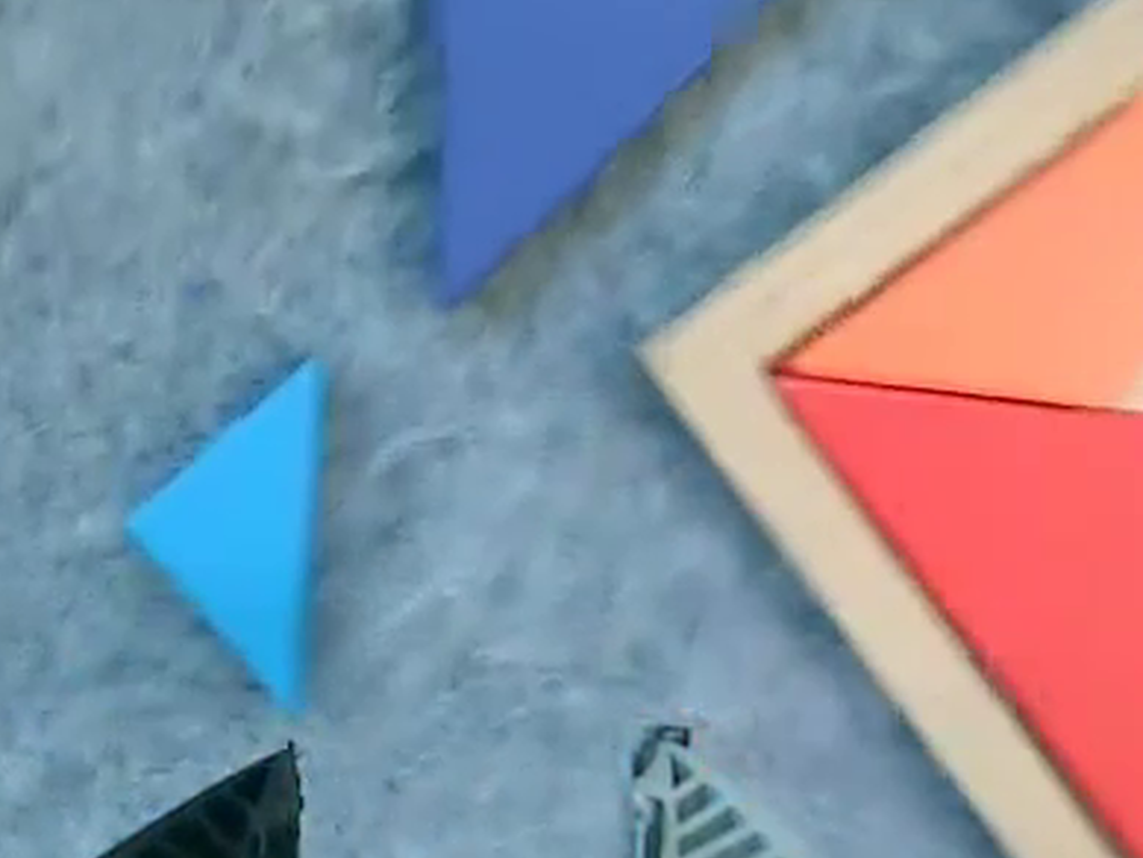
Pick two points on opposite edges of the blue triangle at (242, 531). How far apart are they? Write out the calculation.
Actual size ≈ 2.4 cm
Edge pixels: (127, 524), (312, 536)
Size in pixels = √((312 − 127)² + (536 − 524)²) = 185 px
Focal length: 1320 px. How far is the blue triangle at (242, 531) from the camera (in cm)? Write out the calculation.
Depth = focal length × actual size / size in pixels = 1320 × 2.4 / 185 = 17.1 cm
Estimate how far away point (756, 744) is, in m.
0.178
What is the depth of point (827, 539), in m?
0.162
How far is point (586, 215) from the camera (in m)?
0.164
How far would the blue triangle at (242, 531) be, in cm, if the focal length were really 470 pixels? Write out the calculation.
Depth = focal length × actual size / size in pixels = 470 × 2.4 / 185 = 6.1 cm
